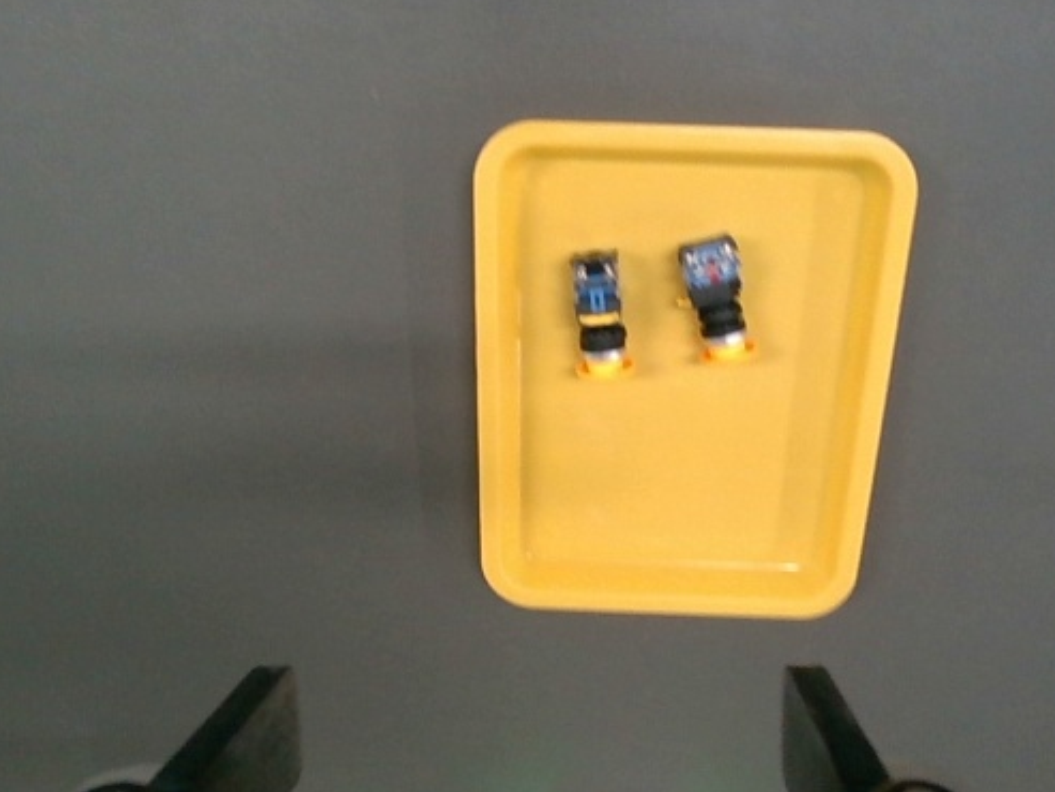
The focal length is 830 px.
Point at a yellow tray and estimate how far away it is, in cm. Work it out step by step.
Location: (681, 486)
Edge pixels: (478, 363), (886, 376)
Apparent size = sqrt((886 - 478)^2 + (376 - 363)^2) = 408 px
Physical size ≈ 26.5 cm
Distance from the camera = focal length * physical size / apparent size = 830 * 26.5 / 408 = 53.9 cm
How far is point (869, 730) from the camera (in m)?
0.663
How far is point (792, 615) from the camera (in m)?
0.602
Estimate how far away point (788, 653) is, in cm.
64.1
